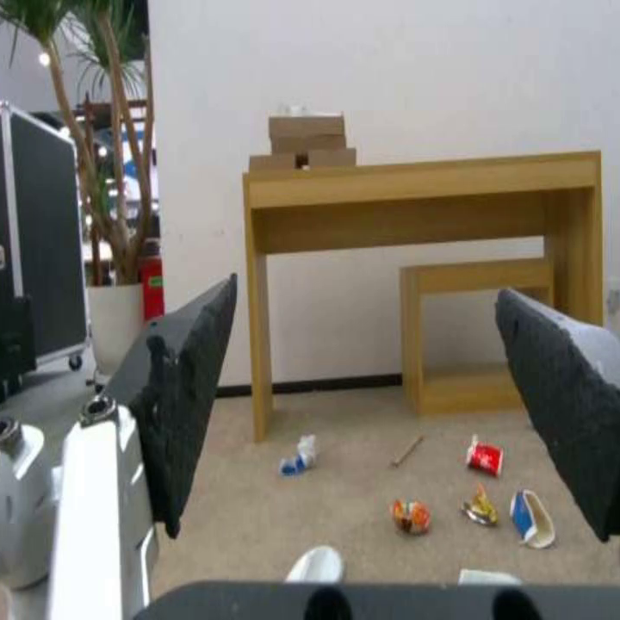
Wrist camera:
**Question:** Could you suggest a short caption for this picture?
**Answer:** Robot gripper facing a littered floor

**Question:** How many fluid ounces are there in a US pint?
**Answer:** There are 16 US fluid ounces in a US pint.

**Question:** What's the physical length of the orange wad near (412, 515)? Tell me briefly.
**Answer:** Maybe 3.5 inches.

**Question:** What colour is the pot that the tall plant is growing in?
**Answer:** The plant's pot is white.

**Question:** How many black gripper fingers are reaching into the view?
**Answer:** Two gripper fingers.

